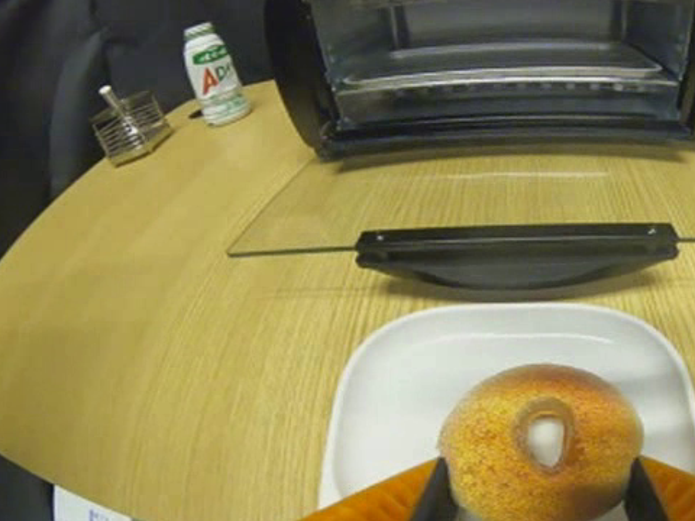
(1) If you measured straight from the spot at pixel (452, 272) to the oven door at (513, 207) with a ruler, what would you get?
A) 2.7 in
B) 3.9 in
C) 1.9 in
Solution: B)
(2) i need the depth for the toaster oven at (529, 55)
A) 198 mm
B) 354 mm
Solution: B)
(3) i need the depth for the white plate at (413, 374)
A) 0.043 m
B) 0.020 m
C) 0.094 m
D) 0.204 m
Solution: D)
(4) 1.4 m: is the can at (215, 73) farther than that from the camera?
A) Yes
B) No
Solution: B)
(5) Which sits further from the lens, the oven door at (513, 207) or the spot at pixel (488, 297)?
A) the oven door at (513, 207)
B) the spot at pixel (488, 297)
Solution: A)
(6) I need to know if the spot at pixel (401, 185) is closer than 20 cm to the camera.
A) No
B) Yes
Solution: A)
